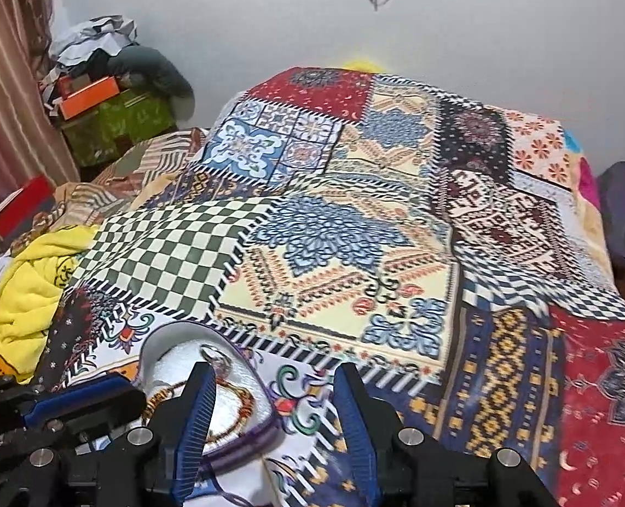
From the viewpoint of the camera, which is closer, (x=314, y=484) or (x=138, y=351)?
(x=314, y=484)

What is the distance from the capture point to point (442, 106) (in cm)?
60.2

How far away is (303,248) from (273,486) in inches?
6.76

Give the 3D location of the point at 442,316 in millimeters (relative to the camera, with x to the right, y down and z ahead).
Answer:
(88, 40, 213)

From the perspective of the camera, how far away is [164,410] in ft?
0.269

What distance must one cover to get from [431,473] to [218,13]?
1676 mm

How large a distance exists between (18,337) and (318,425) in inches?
18.04

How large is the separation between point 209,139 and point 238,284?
0.408 metres

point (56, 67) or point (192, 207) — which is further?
point (56, 67)

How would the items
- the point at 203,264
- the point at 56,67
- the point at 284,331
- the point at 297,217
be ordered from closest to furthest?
the point at 284,331 → the point at 203,264 → the point at 297,217 → the point at 56,67

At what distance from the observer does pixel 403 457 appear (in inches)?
2.72

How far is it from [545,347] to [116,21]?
183.9 cm

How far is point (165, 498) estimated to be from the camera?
54mm

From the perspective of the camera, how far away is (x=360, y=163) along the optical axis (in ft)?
1.733

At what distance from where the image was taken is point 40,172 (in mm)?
1331

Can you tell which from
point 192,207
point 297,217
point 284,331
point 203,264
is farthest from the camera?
point 192,207

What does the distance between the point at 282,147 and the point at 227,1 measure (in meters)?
1.145

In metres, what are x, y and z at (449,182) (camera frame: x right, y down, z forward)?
(0.219, -0.117, 0.502)

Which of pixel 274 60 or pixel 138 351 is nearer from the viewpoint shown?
pixel 138 351

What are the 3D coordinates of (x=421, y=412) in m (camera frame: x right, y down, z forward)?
(0.067, 0.092, 0.178)

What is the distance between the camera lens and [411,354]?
0.193 metres

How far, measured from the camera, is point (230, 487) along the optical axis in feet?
0.509

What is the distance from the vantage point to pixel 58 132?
134.2cm
